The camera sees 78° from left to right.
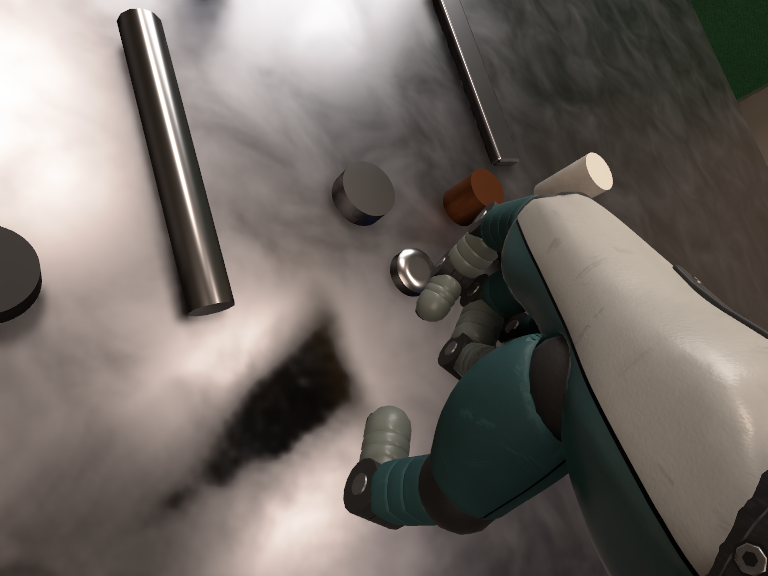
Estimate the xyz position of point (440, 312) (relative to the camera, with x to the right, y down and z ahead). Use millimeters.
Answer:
(22, 10, 190)

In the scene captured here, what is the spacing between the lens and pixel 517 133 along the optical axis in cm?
39.1

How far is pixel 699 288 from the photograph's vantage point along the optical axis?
93 mm

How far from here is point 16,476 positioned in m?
0.16

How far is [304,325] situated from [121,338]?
0.264 feet

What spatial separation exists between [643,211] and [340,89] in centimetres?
33.1

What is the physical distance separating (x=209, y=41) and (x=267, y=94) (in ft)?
0.13

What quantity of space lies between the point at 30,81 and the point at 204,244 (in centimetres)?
10.3

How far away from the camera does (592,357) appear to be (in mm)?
84

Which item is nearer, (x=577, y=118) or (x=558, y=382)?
(x=558, y=382)

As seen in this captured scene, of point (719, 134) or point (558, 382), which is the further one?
point (719, 134)

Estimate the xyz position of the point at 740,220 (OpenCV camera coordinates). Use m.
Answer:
(0.446, -0.084, 0.598)

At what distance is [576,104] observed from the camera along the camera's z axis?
1.510 feet

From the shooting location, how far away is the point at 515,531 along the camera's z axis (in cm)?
27.0

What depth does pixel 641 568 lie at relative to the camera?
69 millimetres

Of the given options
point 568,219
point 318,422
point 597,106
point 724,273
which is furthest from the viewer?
point 724,273

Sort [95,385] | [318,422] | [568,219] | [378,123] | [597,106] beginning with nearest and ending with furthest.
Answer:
[568,219] → [95,385] → [318,422] → [378,123] → [597,106]

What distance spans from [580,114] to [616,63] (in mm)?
141

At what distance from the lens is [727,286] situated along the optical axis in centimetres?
51.8

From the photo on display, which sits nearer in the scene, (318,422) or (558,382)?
(558,382)

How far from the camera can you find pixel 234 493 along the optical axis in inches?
7.83

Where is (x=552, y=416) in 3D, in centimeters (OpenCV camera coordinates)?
(3.3, 2.5, 9.3)

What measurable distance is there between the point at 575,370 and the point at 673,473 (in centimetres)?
2.4
